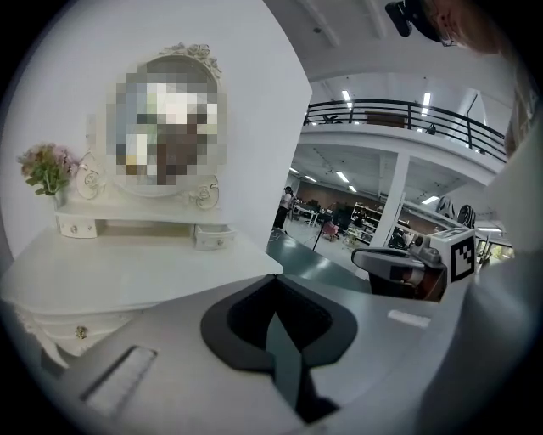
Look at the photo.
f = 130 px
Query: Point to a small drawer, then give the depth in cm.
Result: (212, 238), 46.3 centimetres
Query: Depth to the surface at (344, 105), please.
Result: approx. 240.9 centimetres
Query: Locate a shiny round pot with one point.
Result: no shiny round pot visible
